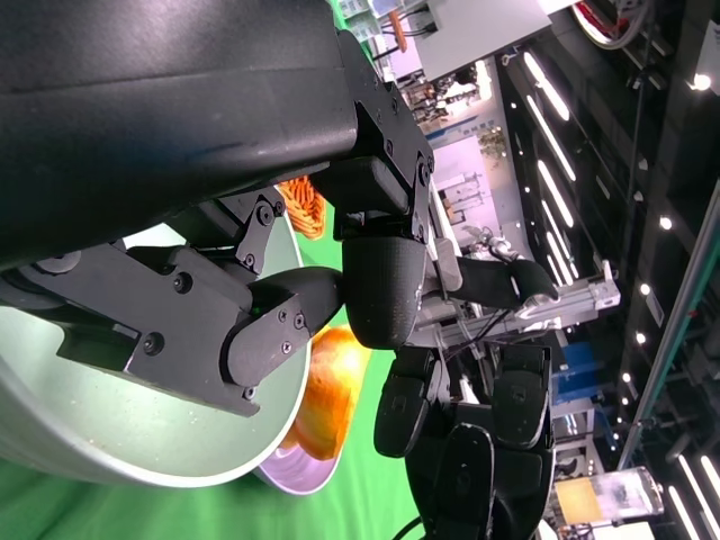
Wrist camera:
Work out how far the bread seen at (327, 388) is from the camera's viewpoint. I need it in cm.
31.9 centimetres
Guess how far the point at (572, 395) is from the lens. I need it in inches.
220.4 inches
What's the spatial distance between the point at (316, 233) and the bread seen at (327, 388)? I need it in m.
0.121 metres
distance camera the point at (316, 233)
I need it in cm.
35.3 centimetres
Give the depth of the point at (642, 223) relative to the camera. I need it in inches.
192.6 inches
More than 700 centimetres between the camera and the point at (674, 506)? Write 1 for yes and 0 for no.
0
